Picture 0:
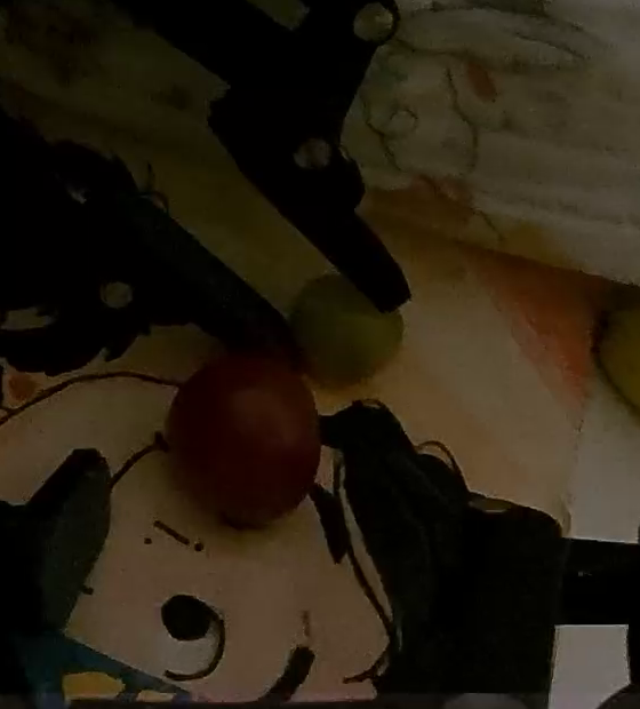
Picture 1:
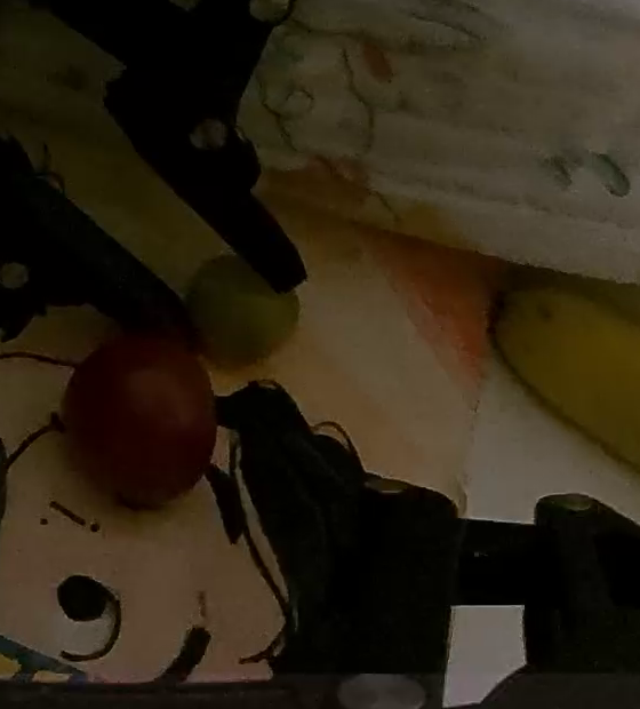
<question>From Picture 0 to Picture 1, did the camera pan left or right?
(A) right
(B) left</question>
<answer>A</answer>
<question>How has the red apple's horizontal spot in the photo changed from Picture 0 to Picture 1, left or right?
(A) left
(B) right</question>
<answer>A</answer>
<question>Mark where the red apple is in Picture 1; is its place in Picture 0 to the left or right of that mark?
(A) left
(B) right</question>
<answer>B</answer>
